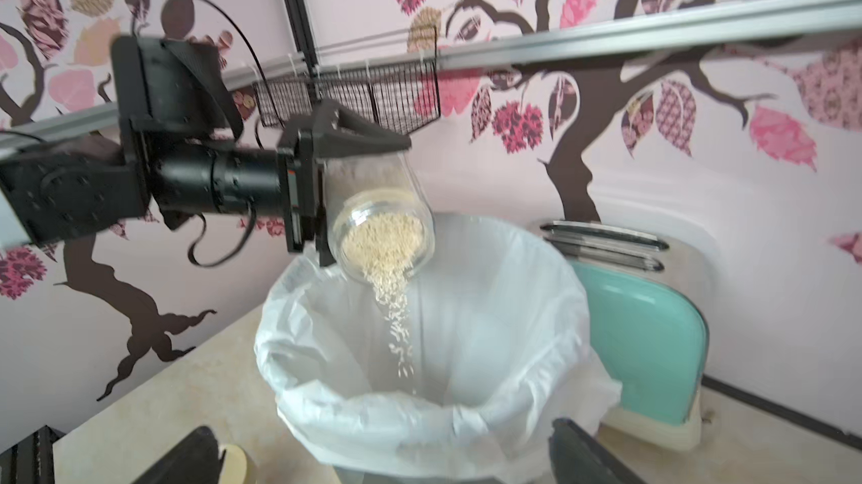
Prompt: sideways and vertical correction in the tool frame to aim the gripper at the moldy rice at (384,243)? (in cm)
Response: left 0.2cm, down 2.1cm

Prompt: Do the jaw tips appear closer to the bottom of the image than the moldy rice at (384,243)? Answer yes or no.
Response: yes

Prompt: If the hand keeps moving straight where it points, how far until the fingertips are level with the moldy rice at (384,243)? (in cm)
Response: 16.5cm

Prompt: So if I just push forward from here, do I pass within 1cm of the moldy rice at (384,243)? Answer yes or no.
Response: no

